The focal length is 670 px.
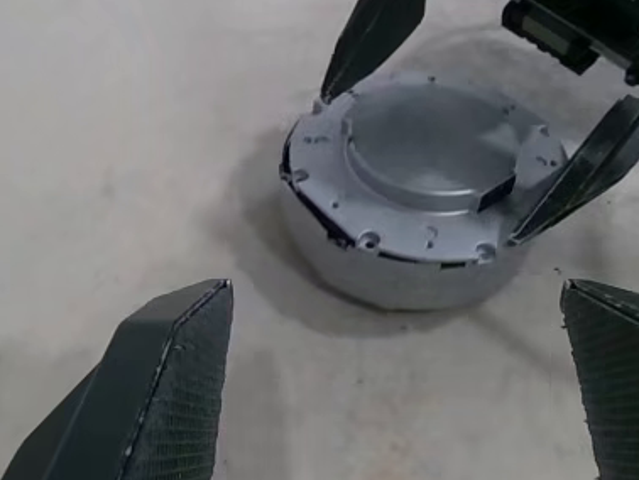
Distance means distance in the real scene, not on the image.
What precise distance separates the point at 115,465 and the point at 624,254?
20.7cm

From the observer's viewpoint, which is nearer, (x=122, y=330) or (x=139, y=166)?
(x=122, y=330)

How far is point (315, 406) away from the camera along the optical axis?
18.7cm

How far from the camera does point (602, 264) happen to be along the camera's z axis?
0.729ft

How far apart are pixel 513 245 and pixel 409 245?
32 millimetres

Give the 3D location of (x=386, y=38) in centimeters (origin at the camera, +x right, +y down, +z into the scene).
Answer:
(2.2, -6.7, 21.9)

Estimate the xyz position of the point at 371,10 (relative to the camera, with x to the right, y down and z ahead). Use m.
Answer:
(0.017, -0.073, 0.212)

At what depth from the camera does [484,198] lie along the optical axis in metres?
0.198

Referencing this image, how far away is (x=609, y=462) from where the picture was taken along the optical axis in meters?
0.088

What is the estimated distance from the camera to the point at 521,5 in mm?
216

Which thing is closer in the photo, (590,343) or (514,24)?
(590,343)

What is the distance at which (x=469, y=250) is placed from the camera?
0.625 ft

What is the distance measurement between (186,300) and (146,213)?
14.9 cm

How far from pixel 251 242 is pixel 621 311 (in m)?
0.153

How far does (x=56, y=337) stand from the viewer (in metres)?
0.201

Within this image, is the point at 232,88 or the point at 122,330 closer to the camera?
the point at 122,330

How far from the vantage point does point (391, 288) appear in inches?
7.82
